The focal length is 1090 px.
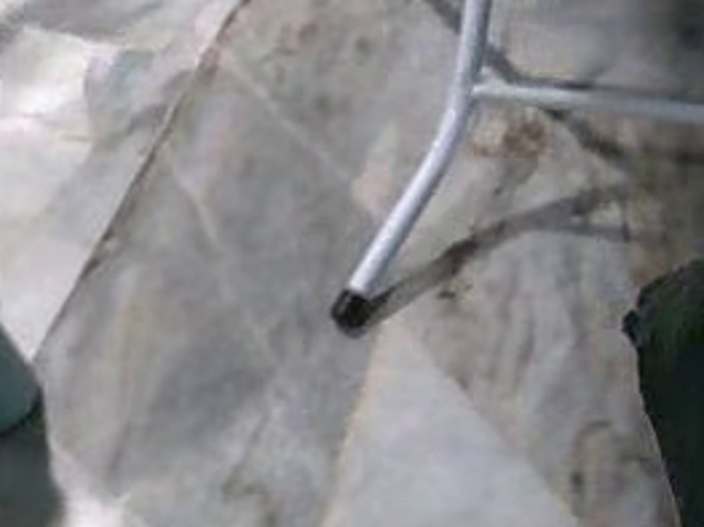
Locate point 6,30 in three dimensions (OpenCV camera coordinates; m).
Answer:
(-0.432, -0.292, 1.329)

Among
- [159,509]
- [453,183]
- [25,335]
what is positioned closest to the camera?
[159,509]

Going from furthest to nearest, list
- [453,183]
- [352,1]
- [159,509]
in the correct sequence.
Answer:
[352,1] > [453,183] > [159,509]

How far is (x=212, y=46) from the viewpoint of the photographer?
51.30 inches

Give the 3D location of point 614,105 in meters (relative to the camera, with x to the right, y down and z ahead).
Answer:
(0.231, -0.140, 1.013)

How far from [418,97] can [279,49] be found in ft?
0.608

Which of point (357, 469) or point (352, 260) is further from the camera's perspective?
point (352, 260)

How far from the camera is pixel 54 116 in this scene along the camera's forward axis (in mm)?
1216

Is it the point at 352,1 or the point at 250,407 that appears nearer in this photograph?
the point at 250,407

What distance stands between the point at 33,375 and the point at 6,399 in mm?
44

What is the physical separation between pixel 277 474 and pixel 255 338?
0.476 feet

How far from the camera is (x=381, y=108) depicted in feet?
4.010

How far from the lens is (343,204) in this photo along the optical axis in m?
1.121

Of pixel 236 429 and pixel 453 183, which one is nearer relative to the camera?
pixel 236 429

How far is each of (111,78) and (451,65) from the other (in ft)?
1.290

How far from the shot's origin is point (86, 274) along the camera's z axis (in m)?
1.056

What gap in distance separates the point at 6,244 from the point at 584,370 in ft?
1.878

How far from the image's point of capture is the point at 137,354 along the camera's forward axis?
3.248ft

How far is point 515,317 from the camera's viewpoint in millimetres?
1017

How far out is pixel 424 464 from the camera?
916 mm

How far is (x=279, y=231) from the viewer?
1095 millimetres

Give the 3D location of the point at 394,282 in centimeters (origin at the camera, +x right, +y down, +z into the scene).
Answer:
(3.9, 1.8, 104.9)

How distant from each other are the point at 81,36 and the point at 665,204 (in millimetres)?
704
